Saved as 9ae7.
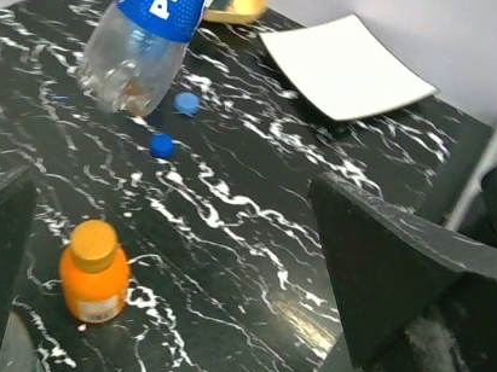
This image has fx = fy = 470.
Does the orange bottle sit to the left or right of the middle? left
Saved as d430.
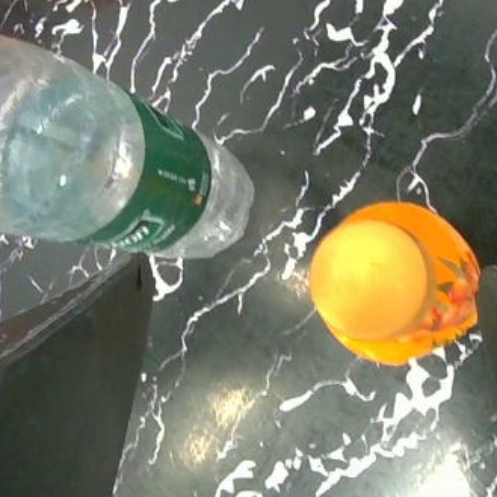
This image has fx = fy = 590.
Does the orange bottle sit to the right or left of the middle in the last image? right
